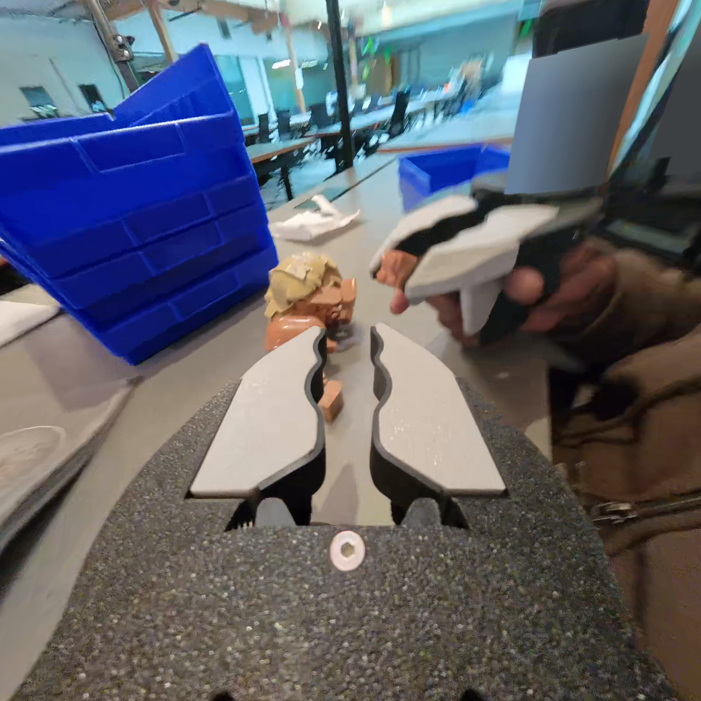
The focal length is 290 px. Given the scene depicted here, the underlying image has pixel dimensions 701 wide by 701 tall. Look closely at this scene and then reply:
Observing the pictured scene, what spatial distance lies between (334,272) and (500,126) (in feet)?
6.551

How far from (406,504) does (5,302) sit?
0.661 meters

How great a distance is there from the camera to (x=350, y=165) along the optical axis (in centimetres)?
141.5

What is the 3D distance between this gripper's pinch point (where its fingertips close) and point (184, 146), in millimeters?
240

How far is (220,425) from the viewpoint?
0.255 ft

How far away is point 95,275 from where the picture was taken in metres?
0.230

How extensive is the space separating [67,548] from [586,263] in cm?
35.3

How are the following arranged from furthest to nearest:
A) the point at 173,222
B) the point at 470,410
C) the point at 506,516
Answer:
the point at 173,222
the point at 470,410
the point at 506,516

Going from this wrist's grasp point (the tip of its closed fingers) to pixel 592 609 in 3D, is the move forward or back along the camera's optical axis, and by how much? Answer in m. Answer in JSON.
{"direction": "back", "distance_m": 0.098}

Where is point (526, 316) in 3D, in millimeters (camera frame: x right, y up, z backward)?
(115, 22, -191)

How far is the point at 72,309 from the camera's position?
23.0 centimetres

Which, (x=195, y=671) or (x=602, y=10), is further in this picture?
(x=602, y=10)

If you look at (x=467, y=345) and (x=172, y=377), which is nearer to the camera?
(x=467, y=345)

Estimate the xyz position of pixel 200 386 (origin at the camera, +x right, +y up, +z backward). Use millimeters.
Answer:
(-132, -31, -259)

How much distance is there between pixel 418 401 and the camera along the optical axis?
0.085 metres

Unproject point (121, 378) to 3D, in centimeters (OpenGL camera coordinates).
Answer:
(-21.9, -2.7, -28.0)

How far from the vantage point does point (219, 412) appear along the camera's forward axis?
82 millimetres

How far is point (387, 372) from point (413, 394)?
0.013 metres

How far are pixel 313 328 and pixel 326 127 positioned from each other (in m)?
4.941

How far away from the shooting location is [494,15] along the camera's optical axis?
4.593 metres

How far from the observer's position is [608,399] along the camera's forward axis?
0.199 meters

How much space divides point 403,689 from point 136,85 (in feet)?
3.028

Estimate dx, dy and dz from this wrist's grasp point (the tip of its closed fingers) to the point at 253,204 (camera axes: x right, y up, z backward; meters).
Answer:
(-0.105, 0.149, -0.176)

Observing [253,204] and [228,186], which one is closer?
[228,186]

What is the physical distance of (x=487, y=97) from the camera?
4522 millimetres

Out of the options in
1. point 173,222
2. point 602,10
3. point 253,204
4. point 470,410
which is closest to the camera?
point 470,410

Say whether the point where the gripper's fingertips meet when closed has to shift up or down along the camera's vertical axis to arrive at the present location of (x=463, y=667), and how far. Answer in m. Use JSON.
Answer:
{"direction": "down", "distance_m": 0.051}
